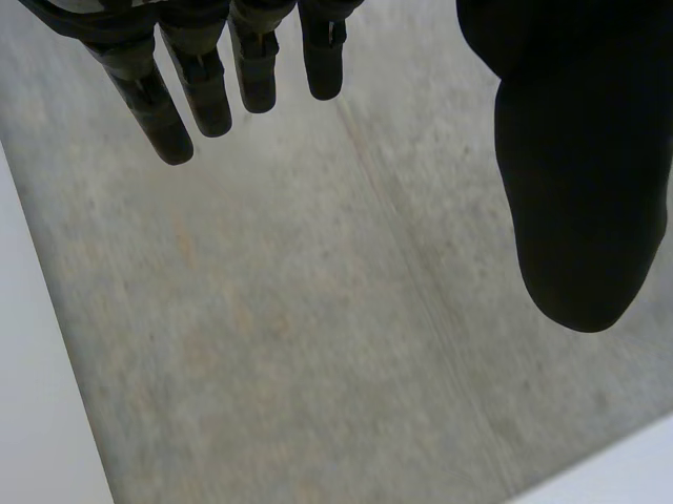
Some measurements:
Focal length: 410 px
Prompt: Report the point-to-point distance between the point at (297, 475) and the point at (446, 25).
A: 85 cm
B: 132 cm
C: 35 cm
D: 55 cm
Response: A

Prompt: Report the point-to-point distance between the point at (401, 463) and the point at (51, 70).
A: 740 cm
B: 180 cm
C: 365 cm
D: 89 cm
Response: D

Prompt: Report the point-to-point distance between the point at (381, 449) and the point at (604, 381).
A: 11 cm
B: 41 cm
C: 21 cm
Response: B

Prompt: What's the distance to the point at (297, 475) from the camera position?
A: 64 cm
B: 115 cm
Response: A

